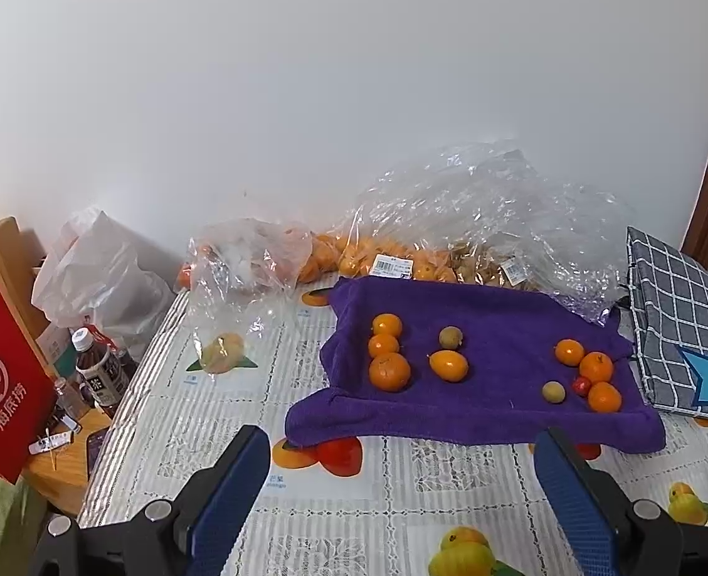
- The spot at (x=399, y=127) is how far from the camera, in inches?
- About 21.5in.
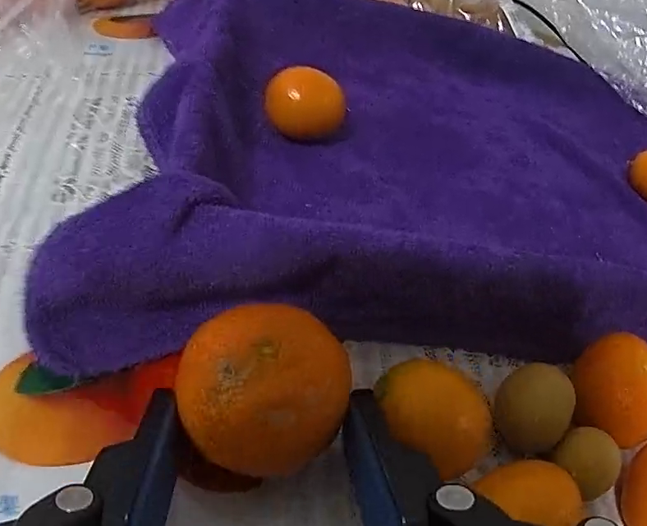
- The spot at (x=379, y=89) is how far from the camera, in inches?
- About 10.4in.
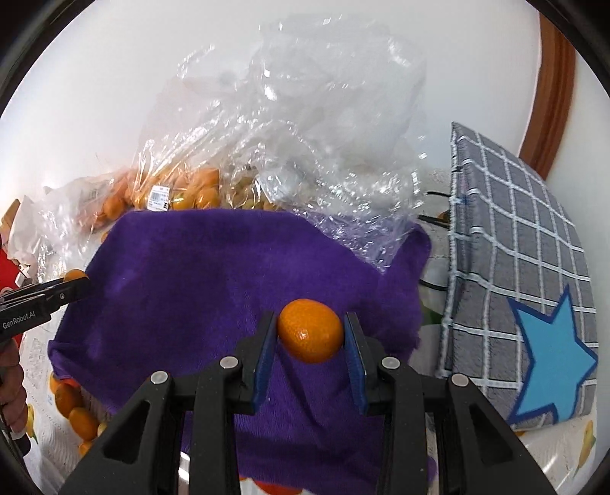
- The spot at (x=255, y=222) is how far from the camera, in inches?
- About 8.5in.
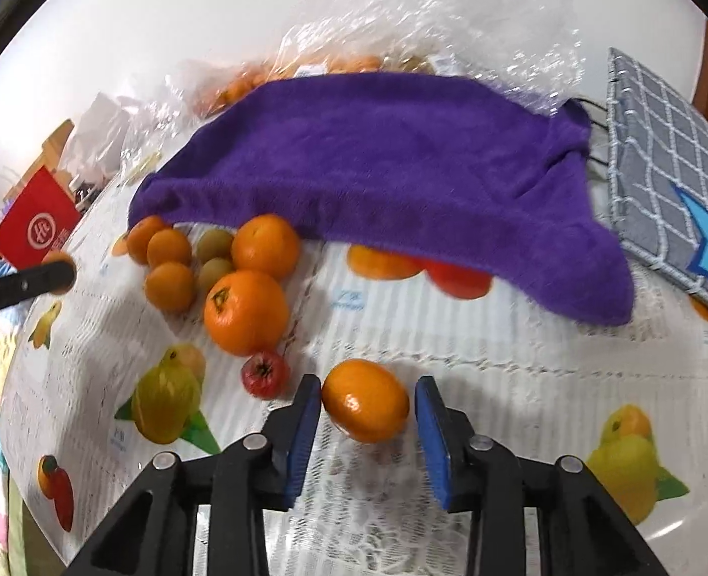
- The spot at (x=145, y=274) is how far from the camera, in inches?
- About 8.1in.
